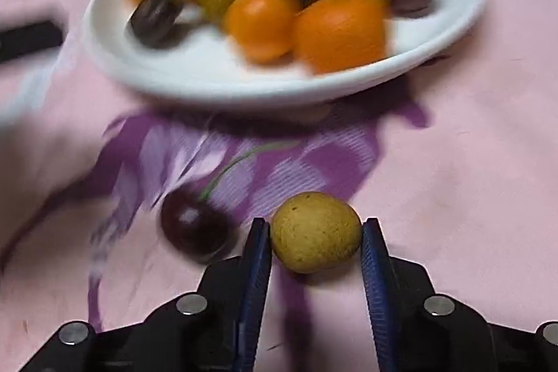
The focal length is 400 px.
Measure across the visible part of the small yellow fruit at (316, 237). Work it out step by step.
Physical size: about 2.6 cm
Edge pixels: (311, 191), (321, 274)
Apparent size = sqrt((321 - 311)^2 + (274 - 191)^2) = 84 px
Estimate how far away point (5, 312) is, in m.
0.13
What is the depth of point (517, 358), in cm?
6.4
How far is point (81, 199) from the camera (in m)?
0.17
